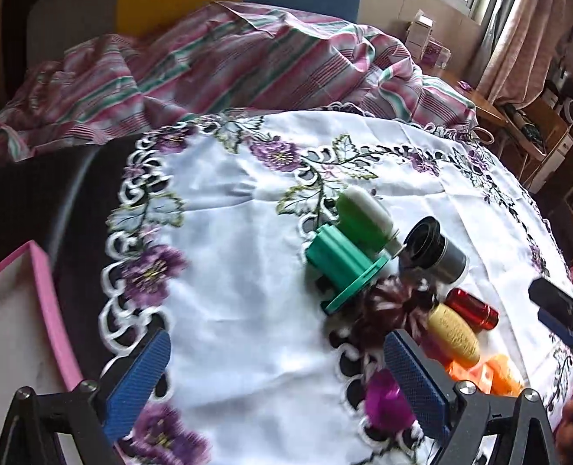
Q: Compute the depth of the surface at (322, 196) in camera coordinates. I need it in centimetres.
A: 29.0 centimetres
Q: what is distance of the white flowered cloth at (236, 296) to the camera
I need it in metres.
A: 0.206 metres
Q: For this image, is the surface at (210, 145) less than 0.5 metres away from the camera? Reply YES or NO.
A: YES
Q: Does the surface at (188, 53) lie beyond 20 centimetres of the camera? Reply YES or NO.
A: YES
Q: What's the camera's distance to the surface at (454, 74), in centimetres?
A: 109.9 centimetres
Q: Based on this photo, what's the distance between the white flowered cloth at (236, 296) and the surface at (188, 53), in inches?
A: 21.1 inches
